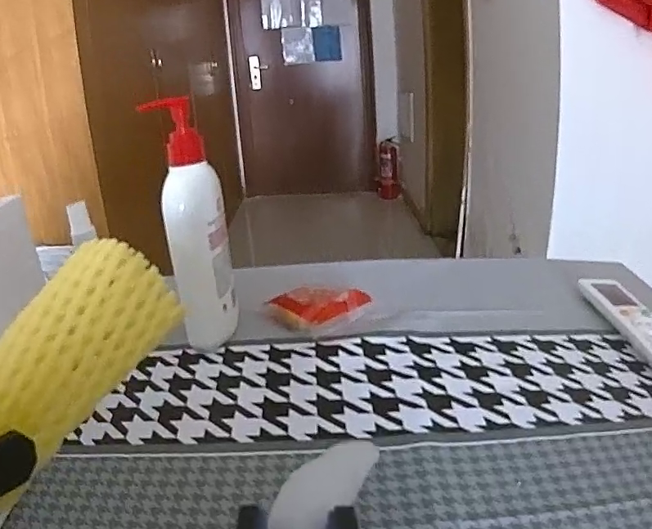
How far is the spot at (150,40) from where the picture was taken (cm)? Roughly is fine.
183 centimetres.

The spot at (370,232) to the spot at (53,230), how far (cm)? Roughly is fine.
194 centimetres.

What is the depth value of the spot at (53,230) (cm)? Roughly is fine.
141 centimetres.

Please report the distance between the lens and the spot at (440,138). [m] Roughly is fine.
2.72 metres.

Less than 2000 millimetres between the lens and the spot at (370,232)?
Nope.

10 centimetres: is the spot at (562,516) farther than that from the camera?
Yep.

